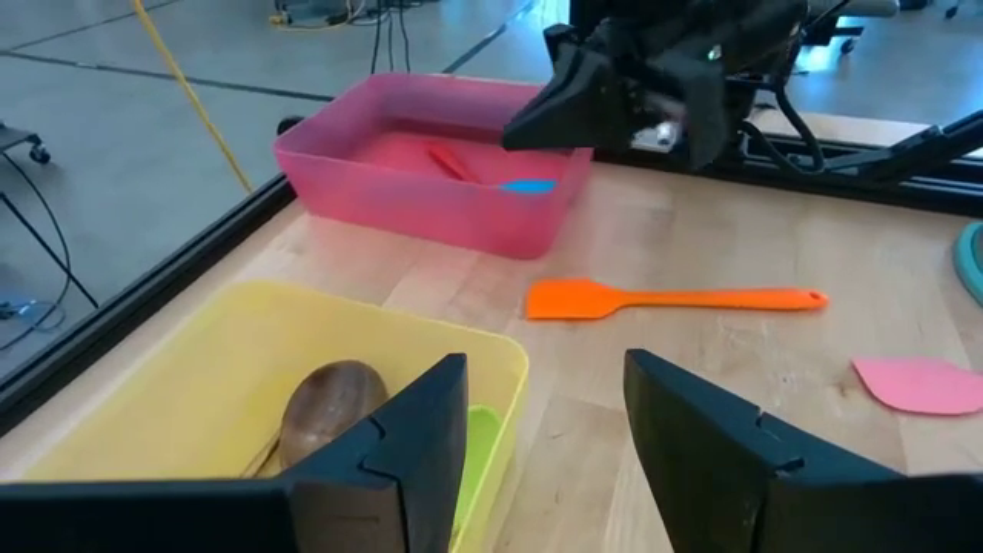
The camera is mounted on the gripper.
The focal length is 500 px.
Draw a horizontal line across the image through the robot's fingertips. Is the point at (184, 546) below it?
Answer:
yes
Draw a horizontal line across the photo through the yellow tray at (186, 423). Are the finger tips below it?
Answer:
no
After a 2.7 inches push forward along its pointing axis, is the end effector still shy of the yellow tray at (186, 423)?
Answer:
yes
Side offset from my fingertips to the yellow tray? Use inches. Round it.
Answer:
7 to the left
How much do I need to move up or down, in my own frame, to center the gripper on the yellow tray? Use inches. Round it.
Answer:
4 down
